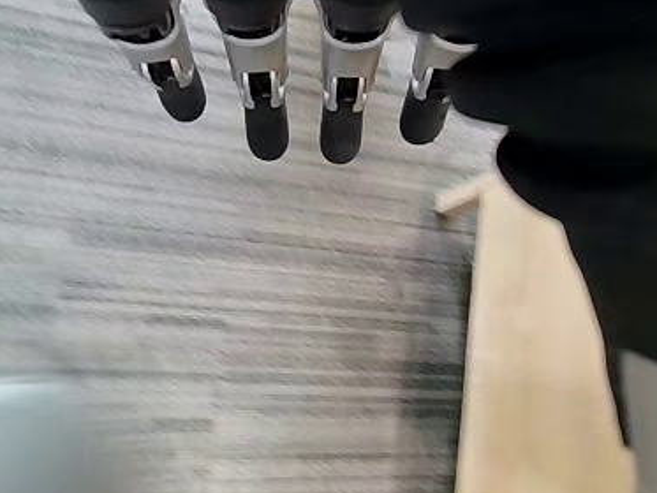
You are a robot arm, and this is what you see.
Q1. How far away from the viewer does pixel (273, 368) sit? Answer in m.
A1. Approx. 0.540 m.

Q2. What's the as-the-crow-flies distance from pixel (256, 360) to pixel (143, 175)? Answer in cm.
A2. Approx. 20.8 cm.

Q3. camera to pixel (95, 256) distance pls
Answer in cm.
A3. Approx. 49.7 cm.

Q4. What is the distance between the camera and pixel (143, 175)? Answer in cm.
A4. Approx. 51.9 cm.

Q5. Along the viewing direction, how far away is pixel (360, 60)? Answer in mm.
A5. Approx. 151 mm.

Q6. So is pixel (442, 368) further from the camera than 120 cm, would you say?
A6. No.

